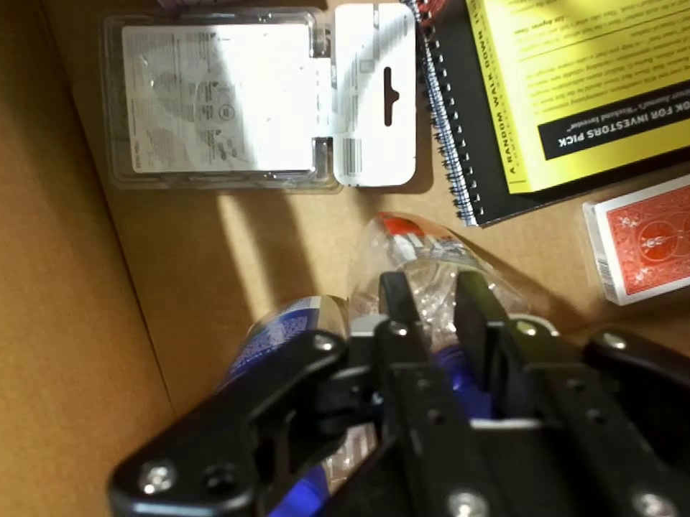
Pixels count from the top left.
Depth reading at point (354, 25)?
Judging by eye, point (354, 25) is 0.293 metres from the camera.

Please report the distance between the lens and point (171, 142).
Point (171, 142) sits 0.299 metres from the camera.

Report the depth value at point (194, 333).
Along the camera's viewing axis, point (194, 333) is 0.336 metres out.

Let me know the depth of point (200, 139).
In camera coordinates, point (200, 139) has a depth of 0.299 metres.

